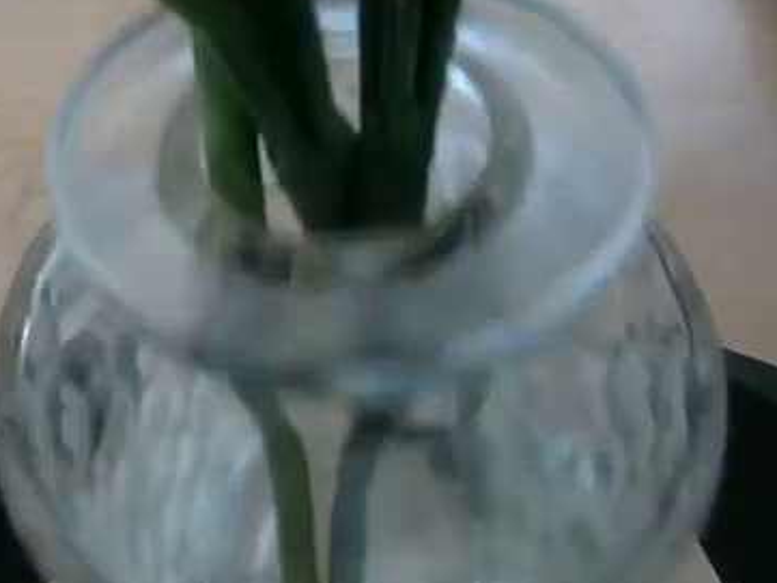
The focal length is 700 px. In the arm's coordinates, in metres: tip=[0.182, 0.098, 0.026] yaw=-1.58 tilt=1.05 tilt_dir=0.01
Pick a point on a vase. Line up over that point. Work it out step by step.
Vase: pixel (472, 356)
Going straight down, the gripper lands at: (367, 350)
Offset right in the image ≈ 0.009 m
Offset up in the image ≈ -0.017 m
Image right, in the arm's axes = (cos(yaw), sin(yaw)) = (cos(-1.58), sin(-1.58)) = (-0.009, -1.000)
Image up, in the arm's axes = (-sin(yaw), cos(yaw)) = (1.000, -0.009)
Move = offset right * image right + offset up * image up = 0.009 * (-0.009, -1.000) + (-0.017) * (1.000, -0.009) = (-0.017, -0.009) m
Goal = tip + move = (0.182, 0.098) + (-0.017, -0.009) = (0.165, 0.089) m
Distance to move = sqrt((-0.017)^2 + (-0.009)^2) = 0.019 m
Lined up to begin with (within 0.02 m)? 0.019 < 0.02, so yes
